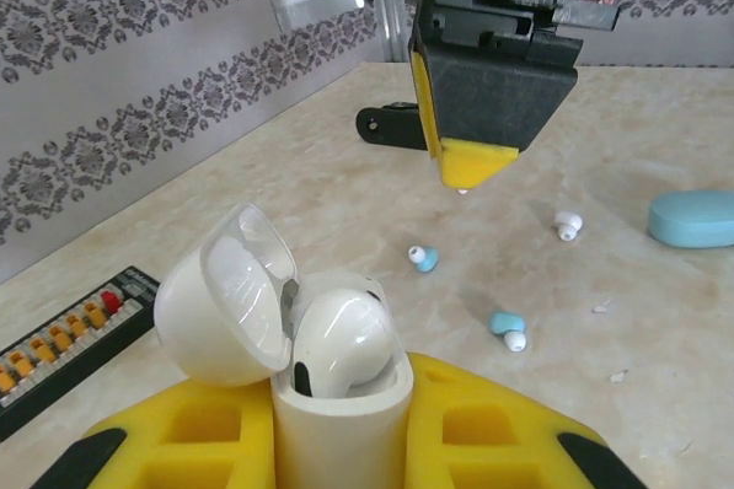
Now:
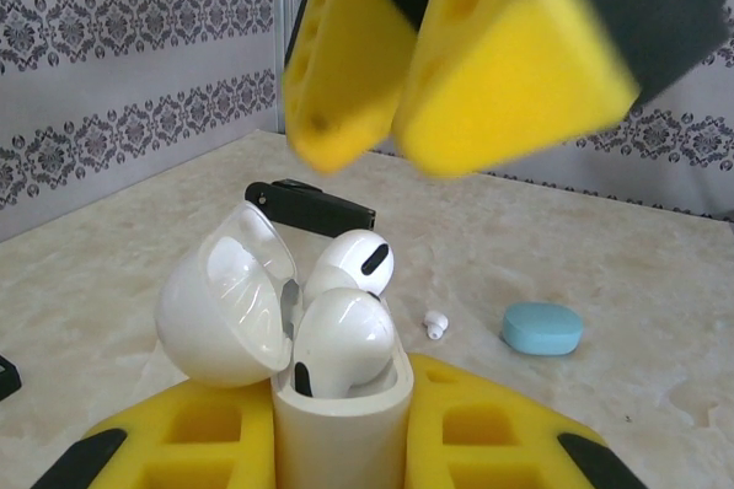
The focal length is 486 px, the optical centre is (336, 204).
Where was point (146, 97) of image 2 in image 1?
[252, 44]
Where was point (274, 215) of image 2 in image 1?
[386, 139]
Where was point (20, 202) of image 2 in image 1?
[158, 156]
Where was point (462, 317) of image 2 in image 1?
[599, 215]
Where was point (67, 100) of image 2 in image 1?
[181, 57]
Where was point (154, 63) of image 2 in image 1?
[253, 9]
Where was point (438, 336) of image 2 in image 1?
[571, 236]
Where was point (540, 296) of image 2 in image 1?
[696, 187]
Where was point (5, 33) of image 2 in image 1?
[120, 3]
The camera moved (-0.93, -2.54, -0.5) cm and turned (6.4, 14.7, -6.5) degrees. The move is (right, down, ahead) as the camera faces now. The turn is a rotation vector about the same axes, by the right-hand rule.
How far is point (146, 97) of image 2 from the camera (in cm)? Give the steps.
In image 1: (252, 44)
Lens distortion: small
With the camera's turn undone = (252, 44) rotated by (-6.4, -14.7, 6.5) degrees = (137, 77)
Parallax in y = 77 - 97 = -20 px
Pixels from centre = 77 - 204 = -127 px
Depth = (focal length * move down - pixels from centre * move ahead) / parallax = (486 * (-2.54) - (-127) * (-0.5)) / (-20) = (-1234.44 - 63.5) / (-20) = -1297.94 / (-20) = 64.9 cm
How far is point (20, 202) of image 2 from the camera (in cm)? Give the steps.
In image 1: (158, 156)
Lens distortion: small
With the camera's turn undone = (158, 156) rotated by (-6.4, -14.7, 6.5) degrees = (5, 178)
Parallax in y = 178 - 202 = -24 px
Pixels from centre = 178 - 204 = -26 px
Depth = (focal length * move down - pixels from centre * move ahead) / parallax = (486 * (-2.54) - (-26) * (-0.5)) / (-24) = (-1234.44 - 13) / (-24) = -1247.44 / (-24) = 52.0 cm
